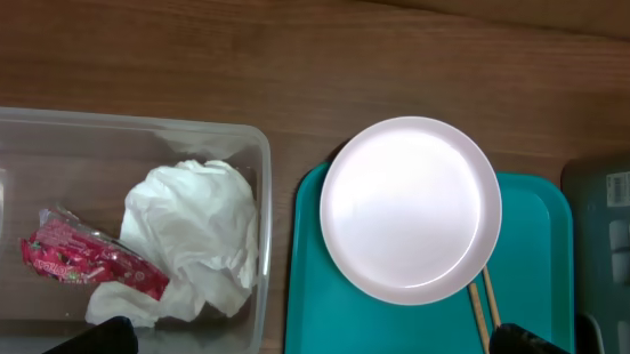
Q: Looking at the picture, what's the actual width of the white bowl?
A: Close to 18.6 cm.
Q: Please tell me the depth of the red wrapper as seen from the camera.
A: The depth is 32.5 cm.
